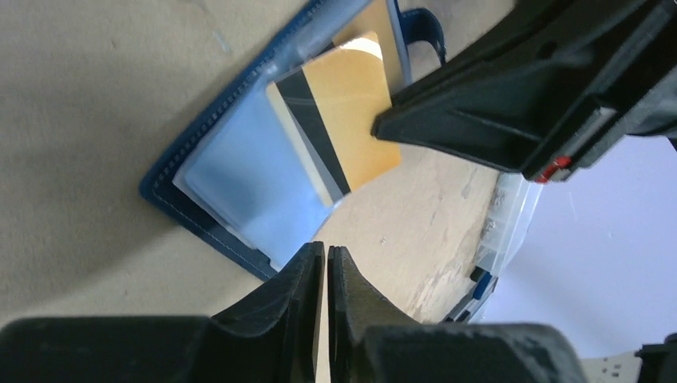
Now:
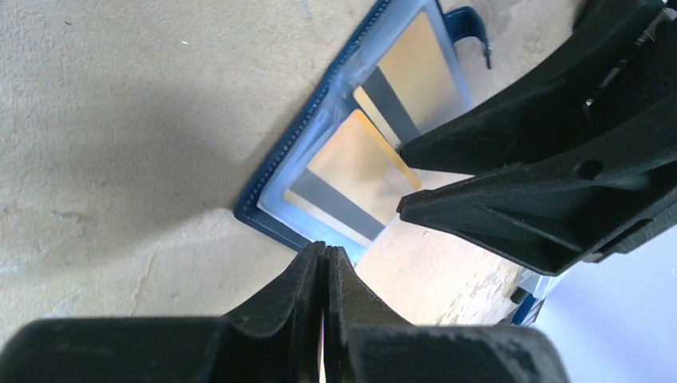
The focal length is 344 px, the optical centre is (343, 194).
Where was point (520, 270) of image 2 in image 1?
[477, 250]
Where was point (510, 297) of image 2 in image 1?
[469, 276]
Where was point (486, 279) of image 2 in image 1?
[446, 267]
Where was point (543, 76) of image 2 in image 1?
moved
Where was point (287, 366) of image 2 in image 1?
on the gripper
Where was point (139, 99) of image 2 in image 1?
[21, 174]
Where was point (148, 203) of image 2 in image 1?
[56, 285]
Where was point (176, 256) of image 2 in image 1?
hidden
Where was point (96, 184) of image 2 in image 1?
out of view
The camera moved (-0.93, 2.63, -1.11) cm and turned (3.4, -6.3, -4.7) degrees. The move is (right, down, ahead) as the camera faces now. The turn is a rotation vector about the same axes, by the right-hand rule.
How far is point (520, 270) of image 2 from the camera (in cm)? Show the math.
Same point in image 1: (477, 250)
Lens distortion: small
Without the rotation = (477, 250) rotated by (-3.4, 6.3, 4.7) degrees = (518, 288)
Shift in y = 288 - 270 = 18 px
Pixels from centre = 288 - 194 = 94 px
Depth = (focal length · move down - pixels from centre · move ahead) / shift = (344 · 2.63 - 94 · (-1.11)) / 18 = (904.72 - (-104.34)) / 18 = 1009.06 / 18 = 56.1 cm
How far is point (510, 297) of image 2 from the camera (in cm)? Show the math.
Same point in image 1: (469, 276)
Lens distortion: small
Without the rotation = (469, 276) rotated by (-3.4, 6.3, 4.7) degrees = (508, 315)
Shift in y = 315 - 297 = 18 px
Pixels from centre = 315 - 194 = 121 px
Depth = (focal length · move down - pixels from centre · move ahead) / shift = (344 · 2.63 - 121 · (-1.11)) / 18 = (904.72 - (-134.31)) / 18 = 1039.03 / 18 = 57.7 cm
